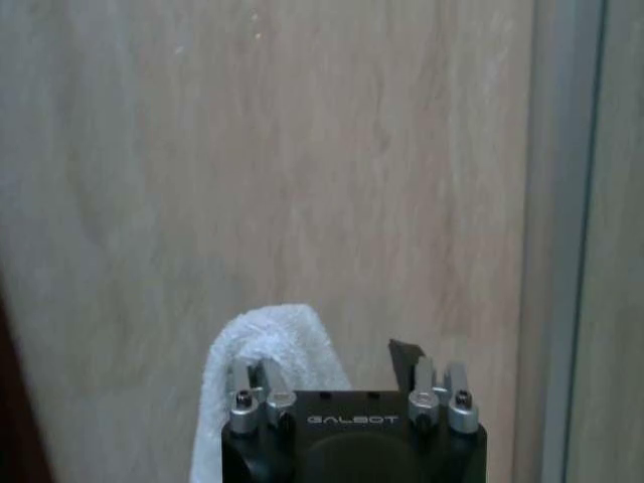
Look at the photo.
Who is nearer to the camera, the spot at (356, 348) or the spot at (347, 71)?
the spot at (347, 71)
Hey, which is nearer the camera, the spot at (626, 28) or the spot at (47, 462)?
the spot at (626, 28)
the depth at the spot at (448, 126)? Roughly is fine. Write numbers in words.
twenty-eight centimetres
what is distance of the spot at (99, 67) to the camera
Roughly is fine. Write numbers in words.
twenty-six centimetres
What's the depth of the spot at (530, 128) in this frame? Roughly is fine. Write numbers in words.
twenty-eight centimetres
